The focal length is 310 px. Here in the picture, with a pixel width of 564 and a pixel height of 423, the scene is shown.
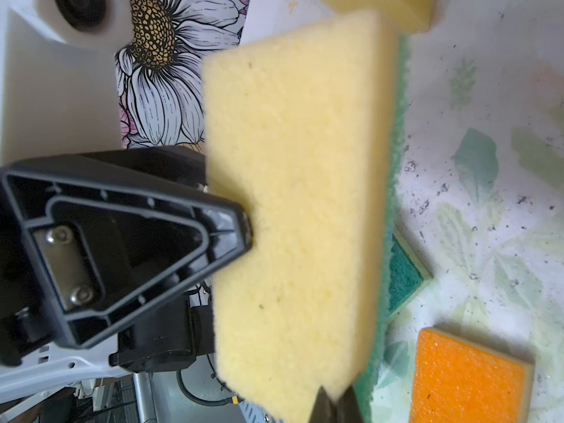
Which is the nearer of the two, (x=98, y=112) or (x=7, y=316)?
(x=7, y=316)

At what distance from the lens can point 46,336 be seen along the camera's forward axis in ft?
0.42

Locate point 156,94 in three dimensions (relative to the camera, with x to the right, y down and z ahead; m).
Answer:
(-0.213, -0.191, 0.601)

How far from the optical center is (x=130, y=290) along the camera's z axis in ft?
0.42

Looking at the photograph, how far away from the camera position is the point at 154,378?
31.35 inches

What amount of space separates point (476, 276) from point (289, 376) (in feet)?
0.55

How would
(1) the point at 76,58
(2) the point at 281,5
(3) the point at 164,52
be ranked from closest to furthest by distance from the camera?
(1) the point at 76,58 → (2) the point at 281,5 → (3) the point at 164,52

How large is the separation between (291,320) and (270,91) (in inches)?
2.51

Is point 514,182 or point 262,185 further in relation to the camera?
point 514,182

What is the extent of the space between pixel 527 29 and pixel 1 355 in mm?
312

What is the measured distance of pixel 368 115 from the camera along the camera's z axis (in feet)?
0.24

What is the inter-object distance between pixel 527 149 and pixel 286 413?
202 millimetres

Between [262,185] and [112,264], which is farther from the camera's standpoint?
[112,264]

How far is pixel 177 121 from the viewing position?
2.073 feet

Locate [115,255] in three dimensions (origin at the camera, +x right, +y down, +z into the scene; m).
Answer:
(-0.062, 0.016, 0.130)

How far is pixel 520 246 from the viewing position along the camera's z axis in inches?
6.82

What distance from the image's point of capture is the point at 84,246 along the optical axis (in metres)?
0.12

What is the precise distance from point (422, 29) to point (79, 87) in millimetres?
246

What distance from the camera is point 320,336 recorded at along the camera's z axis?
8.6 cm

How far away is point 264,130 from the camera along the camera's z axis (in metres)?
0.10

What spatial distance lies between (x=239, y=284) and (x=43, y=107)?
0.10 metres

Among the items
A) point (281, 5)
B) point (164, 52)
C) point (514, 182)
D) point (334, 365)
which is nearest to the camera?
point (334, 365)

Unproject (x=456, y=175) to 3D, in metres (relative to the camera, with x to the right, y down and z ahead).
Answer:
(0.133, -0.025, 0.214)
